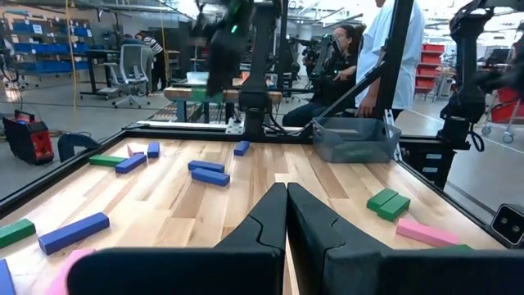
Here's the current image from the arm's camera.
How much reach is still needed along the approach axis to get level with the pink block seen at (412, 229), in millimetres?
about 227 millimetres
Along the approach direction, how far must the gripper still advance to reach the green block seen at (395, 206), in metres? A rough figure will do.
about 0.29 metres
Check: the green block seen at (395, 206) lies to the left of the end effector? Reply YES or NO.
NO
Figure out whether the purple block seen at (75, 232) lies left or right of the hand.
left
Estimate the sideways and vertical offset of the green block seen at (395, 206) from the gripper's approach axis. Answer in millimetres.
211 millimetres right, then 185 millimetres down
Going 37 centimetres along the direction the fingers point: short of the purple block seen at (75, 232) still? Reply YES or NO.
NO
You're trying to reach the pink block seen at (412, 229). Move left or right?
right
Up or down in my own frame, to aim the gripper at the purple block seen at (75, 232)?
down
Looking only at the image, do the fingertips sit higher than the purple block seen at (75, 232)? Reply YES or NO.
YES
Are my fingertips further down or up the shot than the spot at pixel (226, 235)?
up
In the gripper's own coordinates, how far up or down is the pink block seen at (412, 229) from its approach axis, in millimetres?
186 millimetres down
